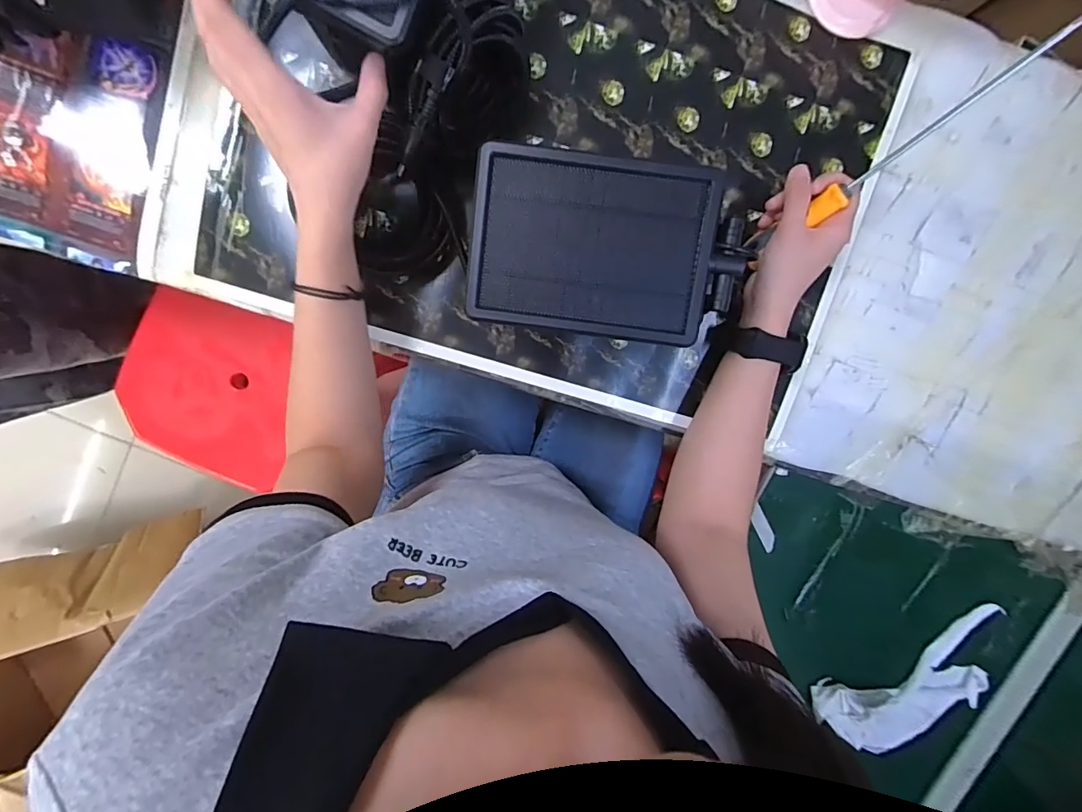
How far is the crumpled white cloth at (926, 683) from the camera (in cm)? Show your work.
Endpoints: (812, 703), (1006, 613)
Actual size ~ 24.6 cm
Apparent size = sqrt((1006 - 812)**2 + (703 - 613)**2) = 214 px
Focal length ~ 480 px
Distance = focal length * actual size / apparent size = 480 * 24.6 / 214 = 55.2 cm
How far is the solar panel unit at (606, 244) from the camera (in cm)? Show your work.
Endpoints: (473, 229), (746, 264)
Actual size ~ 18.8 cm
Apparent size = sqrt((746 - 473)**2 + (264 - 229)**2) = 275 px
Distance = focal length * actual size / apparent size = 480 * 18.8 / 275 = 32.8 cm
